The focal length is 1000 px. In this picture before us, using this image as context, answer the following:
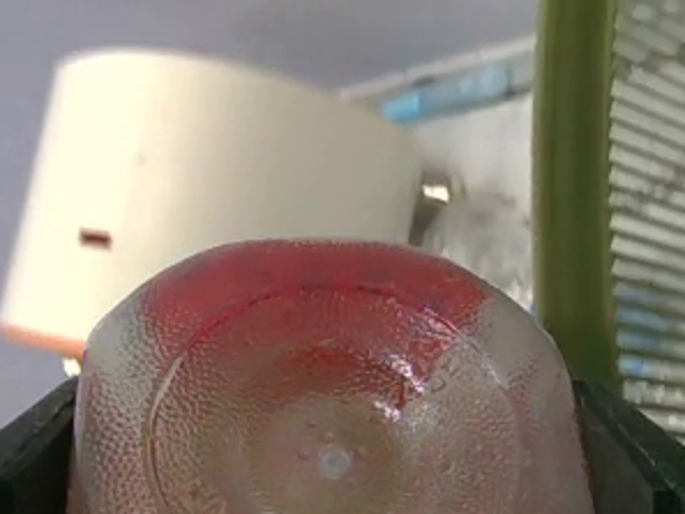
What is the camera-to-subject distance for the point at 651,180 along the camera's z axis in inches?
21.77

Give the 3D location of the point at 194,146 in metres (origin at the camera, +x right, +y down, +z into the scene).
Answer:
(-0.078, -0.059, 0.540)

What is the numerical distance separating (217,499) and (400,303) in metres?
0.032

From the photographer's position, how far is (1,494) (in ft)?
0.331

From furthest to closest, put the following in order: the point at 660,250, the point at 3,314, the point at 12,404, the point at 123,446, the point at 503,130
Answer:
the point at 12,404 > the point at 503,130 > the point at 3,314 > the point at 660,250 > the point at 123,446

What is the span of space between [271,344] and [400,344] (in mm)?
16

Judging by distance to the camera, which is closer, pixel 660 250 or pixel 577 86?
pixel 577 86

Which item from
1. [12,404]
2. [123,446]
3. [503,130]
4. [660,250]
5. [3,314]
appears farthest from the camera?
[12,404]

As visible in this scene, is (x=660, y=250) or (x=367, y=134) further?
(x=367, y=134)

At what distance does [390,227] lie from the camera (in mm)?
637

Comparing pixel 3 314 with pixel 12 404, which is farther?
pixel 12 404

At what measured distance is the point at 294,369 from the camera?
0.119 metres

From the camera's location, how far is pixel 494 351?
122 millimetres

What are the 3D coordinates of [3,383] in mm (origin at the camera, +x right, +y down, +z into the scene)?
(-306, 115, 916)

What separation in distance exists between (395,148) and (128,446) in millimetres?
532

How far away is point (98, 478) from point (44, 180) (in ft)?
1.634

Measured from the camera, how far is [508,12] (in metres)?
0.619

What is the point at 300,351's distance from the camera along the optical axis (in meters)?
0.120

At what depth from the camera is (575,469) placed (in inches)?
4.70

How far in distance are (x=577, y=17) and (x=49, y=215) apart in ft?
1.344

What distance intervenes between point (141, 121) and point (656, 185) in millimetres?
284

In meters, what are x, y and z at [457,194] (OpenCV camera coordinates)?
(0.079, -0.042, 0.679)

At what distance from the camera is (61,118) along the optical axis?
58.4cm
